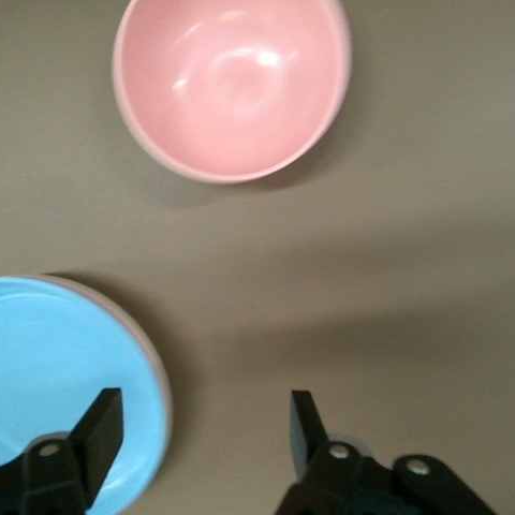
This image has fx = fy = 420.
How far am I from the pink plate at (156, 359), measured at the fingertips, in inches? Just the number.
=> 5.4
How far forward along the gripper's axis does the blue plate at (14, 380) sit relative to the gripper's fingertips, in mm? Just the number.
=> 157
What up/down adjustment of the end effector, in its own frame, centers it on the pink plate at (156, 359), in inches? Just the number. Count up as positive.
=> -1.0
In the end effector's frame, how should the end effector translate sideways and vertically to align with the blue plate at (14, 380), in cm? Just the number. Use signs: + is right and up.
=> [-16.3, -5.4]
